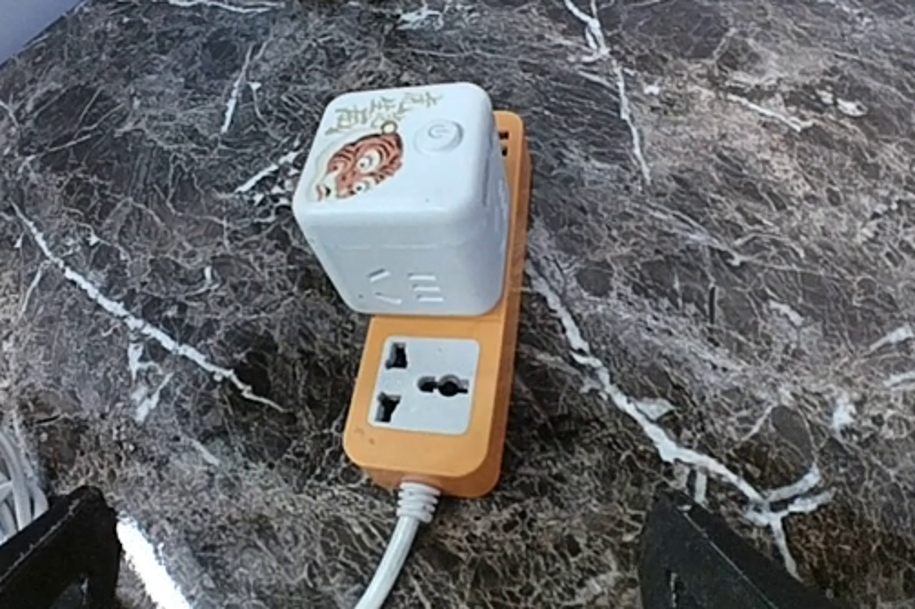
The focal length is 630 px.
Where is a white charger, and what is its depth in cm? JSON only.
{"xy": [402, 193], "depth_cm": 17.3}
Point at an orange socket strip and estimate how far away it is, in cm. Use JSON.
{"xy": [455, 462], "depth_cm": 18.3}
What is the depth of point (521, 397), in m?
0.221
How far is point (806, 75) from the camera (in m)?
0.272
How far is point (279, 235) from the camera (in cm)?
30.3
